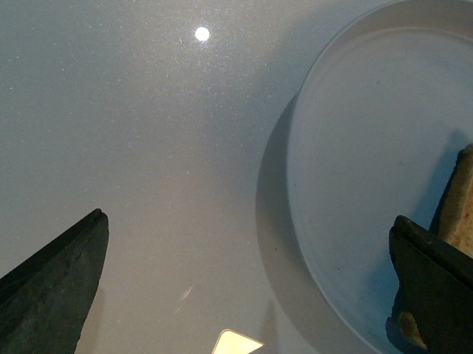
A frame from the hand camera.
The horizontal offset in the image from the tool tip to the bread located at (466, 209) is 12.1 centimetres to the right.
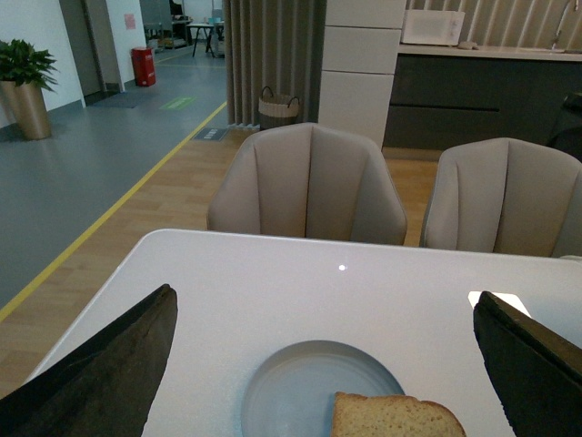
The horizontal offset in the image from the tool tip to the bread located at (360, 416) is 6.9 centimetres to the right.
